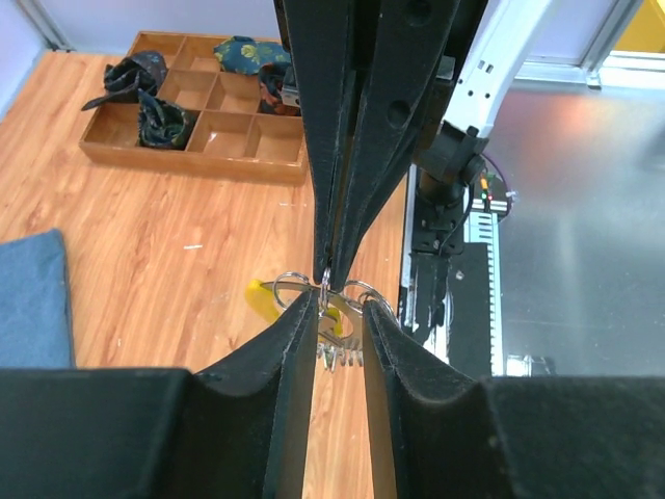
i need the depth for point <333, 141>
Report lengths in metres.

approximately 0.150 metres

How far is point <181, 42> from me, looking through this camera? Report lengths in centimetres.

approximately 71.5 centimetres

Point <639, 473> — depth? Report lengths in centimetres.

approximately 3.0 centimetres

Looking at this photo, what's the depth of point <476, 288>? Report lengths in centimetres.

approximately 53.6 centimetres

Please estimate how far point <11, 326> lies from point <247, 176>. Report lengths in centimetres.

approximately 36.8 centimetres

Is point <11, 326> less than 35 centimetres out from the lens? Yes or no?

no

